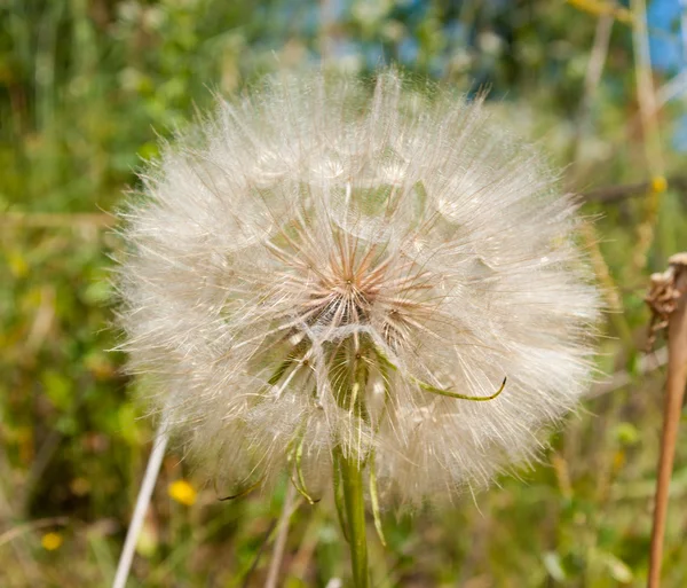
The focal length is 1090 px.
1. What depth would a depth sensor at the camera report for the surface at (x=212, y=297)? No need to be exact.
20 cm
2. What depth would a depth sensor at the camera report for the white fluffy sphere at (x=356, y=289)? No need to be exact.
20 cm
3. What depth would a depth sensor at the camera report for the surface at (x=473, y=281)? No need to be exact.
20 cm
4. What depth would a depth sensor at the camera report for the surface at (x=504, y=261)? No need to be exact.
20 cm
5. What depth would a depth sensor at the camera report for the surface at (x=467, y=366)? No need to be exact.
20 cm
